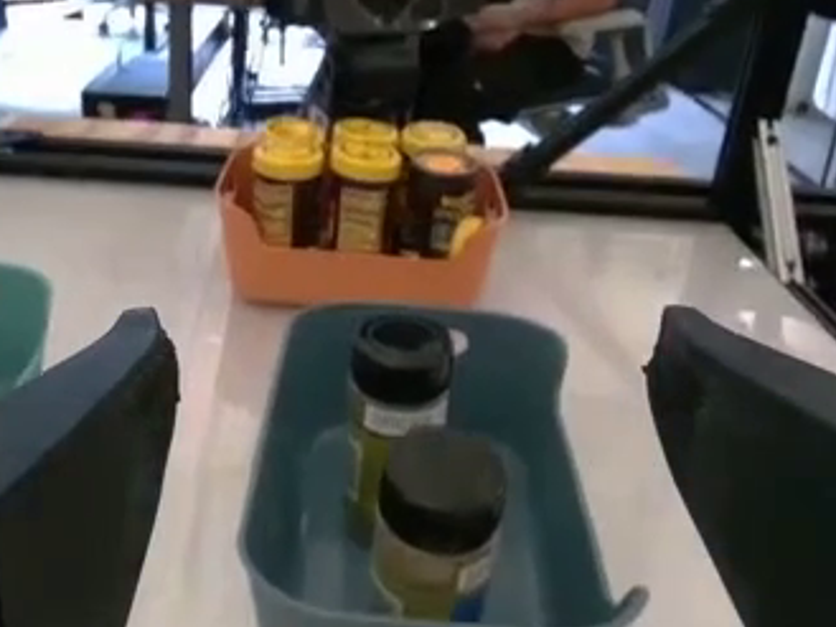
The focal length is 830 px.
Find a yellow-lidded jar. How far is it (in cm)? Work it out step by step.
Location: (364, 163)
Edge pixels: (365, 143), (365, 252)
Apparent size = 252 - 143 = 109 px
Physical size ≈ 7.6 cm
Distance from the camera = focal length * physical size / apparent size = 830 * 7.6 / 109 = 57.9 cm
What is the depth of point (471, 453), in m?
0.296
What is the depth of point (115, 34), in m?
4.267
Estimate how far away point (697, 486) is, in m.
0.093
